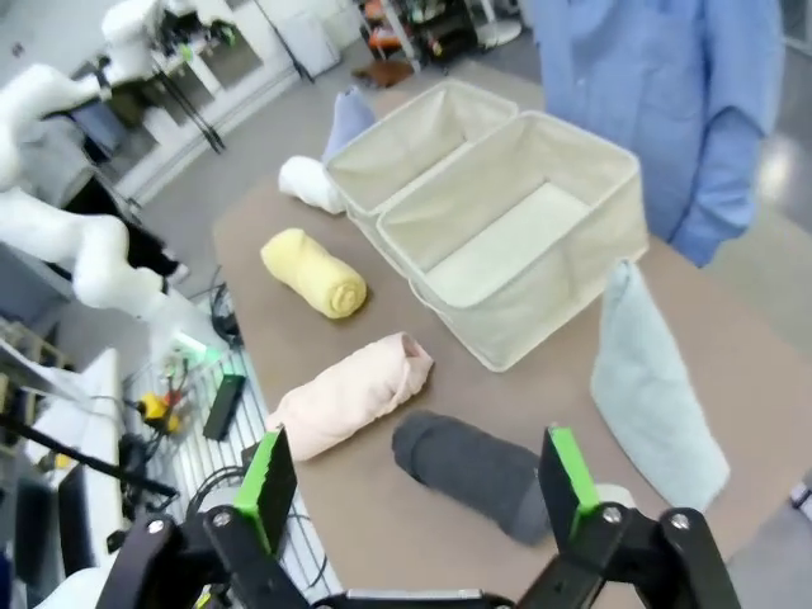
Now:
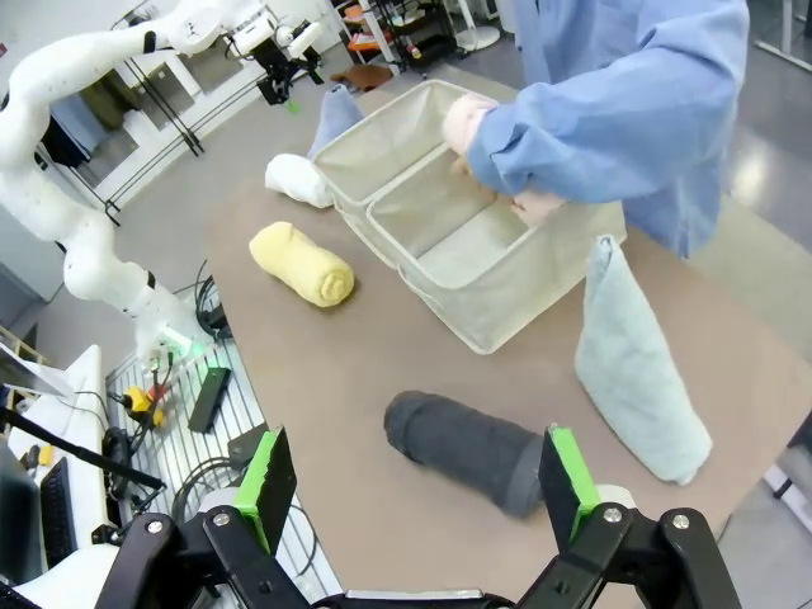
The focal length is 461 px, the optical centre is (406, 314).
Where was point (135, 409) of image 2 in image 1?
[150, 415]
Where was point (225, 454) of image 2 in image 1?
[238, 463]
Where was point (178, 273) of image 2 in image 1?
[197, 273]
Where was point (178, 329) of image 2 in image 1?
[192, 335]
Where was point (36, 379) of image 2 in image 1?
[50, 385]
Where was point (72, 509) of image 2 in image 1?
[88, 514]
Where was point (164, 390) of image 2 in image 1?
[179, 396]
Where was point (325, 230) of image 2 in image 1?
[338, 236]
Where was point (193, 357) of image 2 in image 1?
[208, 363]
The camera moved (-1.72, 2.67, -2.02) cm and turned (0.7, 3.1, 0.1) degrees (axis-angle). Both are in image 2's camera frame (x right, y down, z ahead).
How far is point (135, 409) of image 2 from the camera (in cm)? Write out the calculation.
Same point in image 1: (150, 415)
Lens distortion: too large to triangulate
Depth ≈ 90.3 cm
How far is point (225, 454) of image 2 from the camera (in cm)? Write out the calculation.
Same point in image 1: (238, 463)
Lens distortion: too large to triangulate
Depth ≈ 83.0 cm
